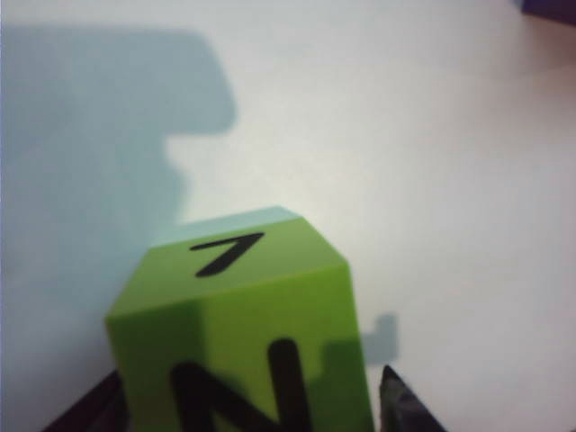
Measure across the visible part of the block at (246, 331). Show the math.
Real span ~ 4.8 cm
Edge pixels: (114, 352), (355, 314)
Span in pixels = sqrt((355 - 114)**2 + (352 - 314)**2) = 244 px
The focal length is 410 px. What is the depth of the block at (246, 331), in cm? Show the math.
Distance = focal length * real span / span in pixels = 410 * 4.8 / 244 = 8.1 cm
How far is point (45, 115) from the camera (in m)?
0.116
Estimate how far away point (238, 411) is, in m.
0.086
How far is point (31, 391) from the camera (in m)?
0.129
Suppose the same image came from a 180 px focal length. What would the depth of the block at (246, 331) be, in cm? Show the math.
Distance = focal length * real span / span in pixels = 180 * 4.8 / 244 = 3.5 cm
